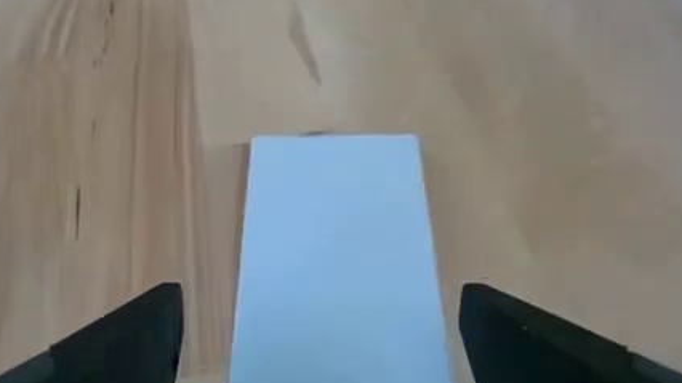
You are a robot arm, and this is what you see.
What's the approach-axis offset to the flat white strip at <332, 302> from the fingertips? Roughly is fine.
2 centimeters
